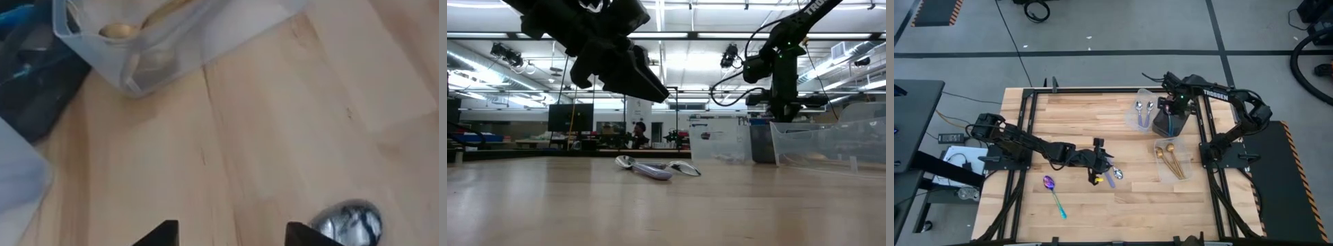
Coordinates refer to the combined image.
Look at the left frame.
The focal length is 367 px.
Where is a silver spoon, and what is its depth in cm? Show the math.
Pixel: (351, 225)
Edge pixels: (328, 210), (380, 236)
Apparent size = sqrt((380 - 328)**2 + (236 - 210)**2) = 58 px
Real size ~ 2.8 cm
Depth = focal length * real size / apparent size = 367 * 2.8 / 58 = 17.7 cm
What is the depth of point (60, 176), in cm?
30.6
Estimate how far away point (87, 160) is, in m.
0.30
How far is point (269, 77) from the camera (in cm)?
26.5
